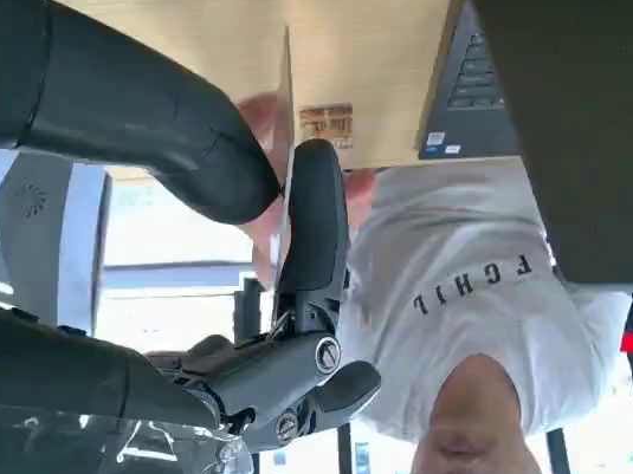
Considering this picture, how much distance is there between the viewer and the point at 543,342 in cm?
79.3

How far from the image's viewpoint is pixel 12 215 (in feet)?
3.951

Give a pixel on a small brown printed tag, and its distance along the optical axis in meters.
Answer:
(327, 123), 0.556 meters

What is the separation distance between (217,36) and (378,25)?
13.1cm

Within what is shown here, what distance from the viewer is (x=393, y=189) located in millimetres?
884

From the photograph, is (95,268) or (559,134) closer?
(559,134)

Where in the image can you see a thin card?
(286, 90)

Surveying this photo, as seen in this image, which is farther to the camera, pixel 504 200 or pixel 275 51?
pixel 504 200

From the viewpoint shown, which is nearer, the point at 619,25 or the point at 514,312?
the point at 619,25

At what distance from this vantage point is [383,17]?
40.9cm

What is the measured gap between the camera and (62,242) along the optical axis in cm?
120.9

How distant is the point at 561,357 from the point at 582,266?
62.6 cm

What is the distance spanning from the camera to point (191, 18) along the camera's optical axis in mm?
399

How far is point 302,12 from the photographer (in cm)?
40.0

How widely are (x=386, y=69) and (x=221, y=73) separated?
151 mm

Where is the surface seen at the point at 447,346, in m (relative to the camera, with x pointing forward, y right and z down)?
(0.791, 0.199, 0.169)

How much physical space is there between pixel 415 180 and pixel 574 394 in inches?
16.05

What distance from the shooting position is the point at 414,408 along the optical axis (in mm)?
781

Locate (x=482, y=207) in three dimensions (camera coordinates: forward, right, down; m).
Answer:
(0.874, 0.275, -0.049)
